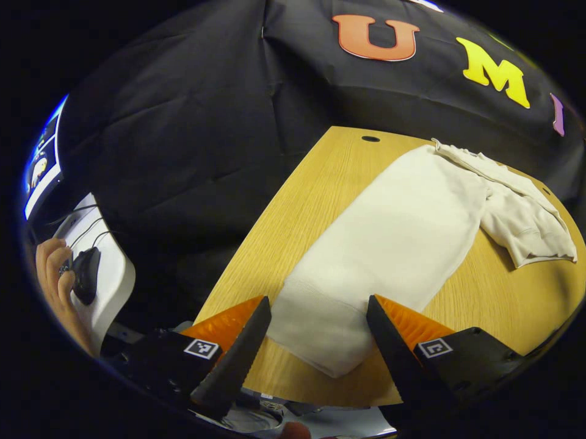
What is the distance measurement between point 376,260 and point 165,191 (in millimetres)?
668

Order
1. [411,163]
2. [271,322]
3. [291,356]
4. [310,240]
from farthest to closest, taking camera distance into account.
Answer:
[411,163], [310,240], [271,322], [291,356]

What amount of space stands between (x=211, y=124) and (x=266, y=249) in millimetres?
572

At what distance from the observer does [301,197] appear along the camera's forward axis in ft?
0.84

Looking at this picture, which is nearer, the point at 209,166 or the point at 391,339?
the point at 391,339

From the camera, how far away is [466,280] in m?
0.13

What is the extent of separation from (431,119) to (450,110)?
0.297 feet

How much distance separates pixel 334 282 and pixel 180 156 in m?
0.63

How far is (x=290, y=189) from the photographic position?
27.3 cm

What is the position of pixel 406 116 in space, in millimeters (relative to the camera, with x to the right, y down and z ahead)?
(371, -413, 499)

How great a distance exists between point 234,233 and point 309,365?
2.389ft

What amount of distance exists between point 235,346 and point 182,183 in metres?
0.66

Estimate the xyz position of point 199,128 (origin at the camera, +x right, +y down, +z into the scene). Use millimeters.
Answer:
(-313, -326, 514)

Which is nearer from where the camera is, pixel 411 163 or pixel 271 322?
pixel 271 322

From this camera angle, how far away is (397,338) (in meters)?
0.07

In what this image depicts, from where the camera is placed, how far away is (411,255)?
0.15 meters

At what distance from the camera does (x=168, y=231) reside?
639 mm

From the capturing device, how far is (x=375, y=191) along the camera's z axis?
9.04 inches

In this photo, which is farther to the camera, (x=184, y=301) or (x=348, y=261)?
(x=184, y=301)

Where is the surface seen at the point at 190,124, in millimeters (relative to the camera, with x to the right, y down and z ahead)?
(-335, -336, 485)

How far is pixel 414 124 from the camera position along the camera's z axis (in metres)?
0.51

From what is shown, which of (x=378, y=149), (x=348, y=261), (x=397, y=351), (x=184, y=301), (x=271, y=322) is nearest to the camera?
(x=397, y=351)

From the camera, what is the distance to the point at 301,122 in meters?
0.68
